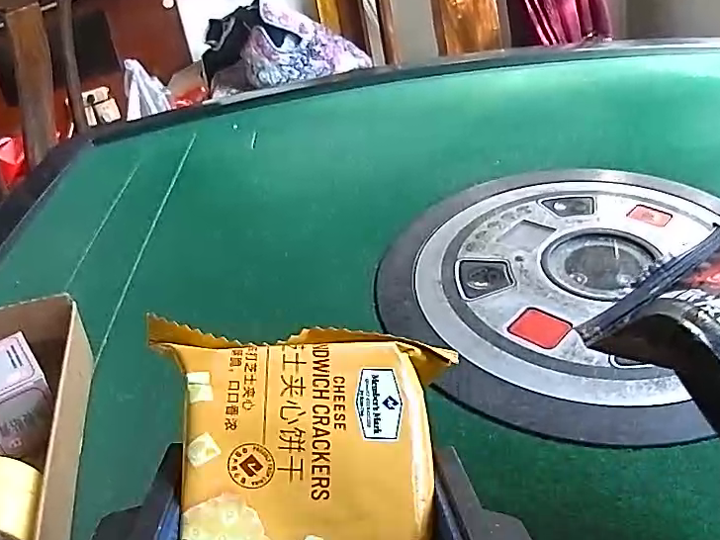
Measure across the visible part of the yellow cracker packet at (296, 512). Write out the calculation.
True span: about 4.3 cm
Edge pixels: (182, 513), (430, 512)
Span in the image = sqrt((430 - 182)^2 + (513 - 512)^2) = 248 px
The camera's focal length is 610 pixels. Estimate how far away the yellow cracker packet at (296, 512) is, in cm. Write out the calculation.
Distance from the camera = focal length * true span / span in the image = 610 * 4.3 / 248 = 10.6 cm
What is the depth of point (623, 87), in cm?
49.2
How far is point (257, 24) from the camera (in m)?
1.699
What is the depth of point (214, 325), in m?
0.307
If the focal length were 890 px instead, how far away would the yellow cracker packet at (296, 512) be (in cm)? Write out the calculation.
Distance from the camera = focal length * true span / span in the image = 890 * 4.3 / 248 = 15.4 cm
